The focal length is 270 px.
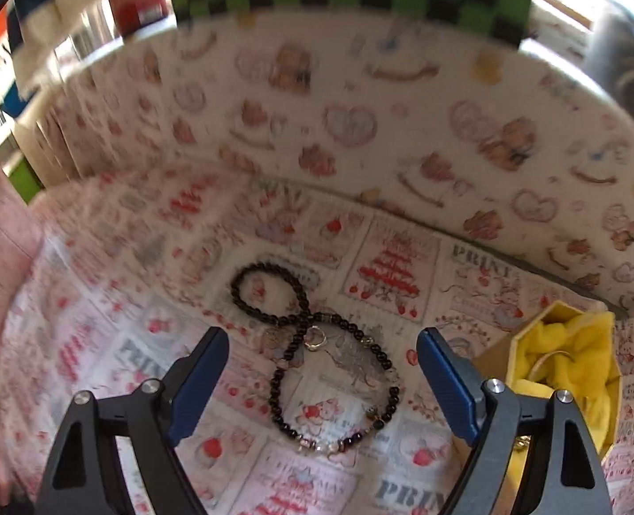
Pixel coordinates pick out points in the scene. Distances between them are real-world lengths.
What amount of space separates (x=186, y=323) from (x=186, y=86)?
17.4cm

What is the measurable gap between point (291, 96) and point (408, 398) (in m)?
0.189

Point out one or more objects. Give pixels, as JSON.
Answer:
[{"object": "black beaded necklace", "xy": [308, 338]}]

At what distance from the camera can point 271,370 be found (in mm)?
137

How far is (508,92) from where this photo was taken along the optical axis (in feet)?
0.292

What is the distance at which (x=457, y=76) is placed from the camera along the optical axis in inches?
3.81

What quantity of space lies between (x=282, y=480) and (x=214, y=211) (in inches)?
7.43

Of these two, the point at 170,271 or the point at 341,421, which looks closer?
the point at 341,421

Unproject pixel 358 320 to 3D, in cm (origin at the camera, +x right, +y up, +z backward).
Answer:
(2.3, -3.6, -15.1)

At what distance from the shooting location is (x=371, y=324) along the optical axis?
5.89 inches

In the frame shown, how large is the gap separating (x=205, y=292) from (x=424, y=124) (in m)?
0.165

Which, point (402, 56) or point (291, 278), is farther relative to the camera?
point (291, 278)

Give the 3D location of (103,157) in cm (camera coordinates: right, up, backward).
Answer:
(-33.3, 15.4, -30.3)

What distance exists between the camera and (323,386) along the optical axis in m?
0.132

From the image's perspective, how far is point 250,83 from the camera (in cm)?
14.7

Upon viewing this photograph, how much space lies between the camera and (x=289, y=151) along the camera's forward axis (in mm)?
189

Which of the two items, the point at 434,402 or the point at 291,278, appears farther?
the point at 291,278

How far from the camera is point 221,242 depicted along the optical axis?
0.183 m
